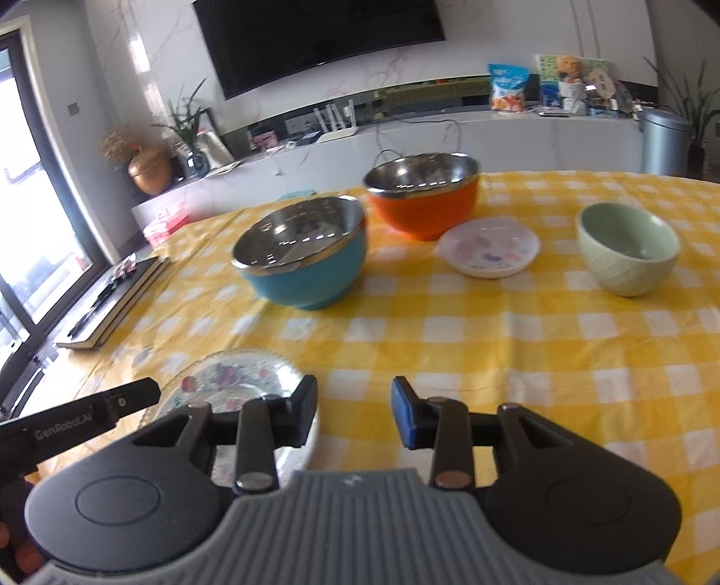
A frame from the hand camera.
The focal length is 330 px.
point-to-point distance the spot at [412, 298]–the table at [517, 342] (centimetres) ... 10.4
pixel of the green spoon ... Can't see any green spoon.
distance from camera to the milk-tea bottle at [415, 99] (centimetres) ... No milk-tea bottle in view.
